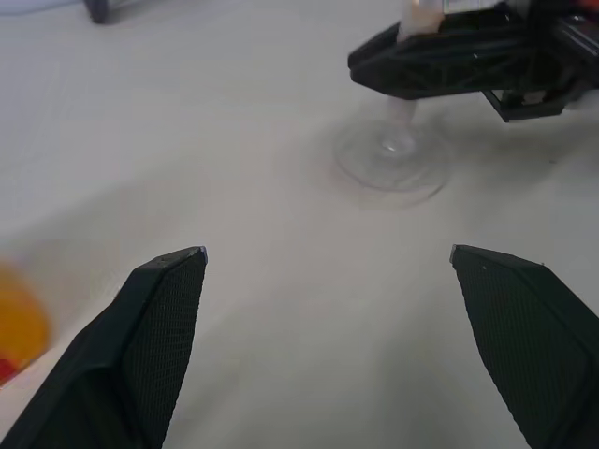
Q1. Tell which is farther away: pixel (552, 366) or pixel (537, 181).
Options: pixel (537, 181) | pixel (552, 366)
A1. pixel (537, 181)

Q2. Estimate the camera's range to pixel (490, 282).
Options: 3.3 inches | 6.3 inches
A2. 3.3 inches

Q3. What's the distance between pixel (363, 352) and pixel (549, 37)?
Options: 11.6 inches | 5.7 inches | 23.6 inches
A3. 5.7 inches

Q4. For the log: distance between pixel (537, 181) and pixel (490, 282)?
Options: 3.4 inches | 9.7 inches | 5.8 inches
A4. 5.8 inches

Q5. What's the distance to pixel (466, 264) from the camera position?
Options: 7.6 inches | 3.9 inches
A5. 3.9 inches

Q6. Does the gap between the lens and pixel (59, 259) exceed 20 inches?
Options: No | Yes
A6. No

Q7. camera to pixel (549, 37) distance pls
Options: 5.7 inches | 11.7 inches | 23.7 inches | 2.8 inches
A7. 5.7 inches

